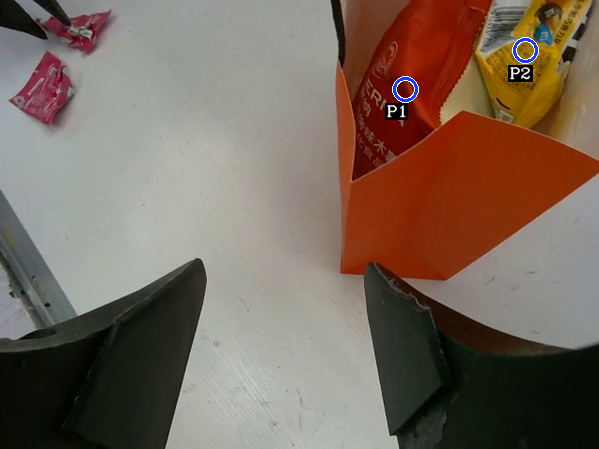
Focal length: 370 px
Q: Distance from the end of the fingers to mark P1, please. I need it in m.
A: 0.117 m
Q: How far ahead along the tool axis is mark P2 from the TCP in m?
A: 0.112 m
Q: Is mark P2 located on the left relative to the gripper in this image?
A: no
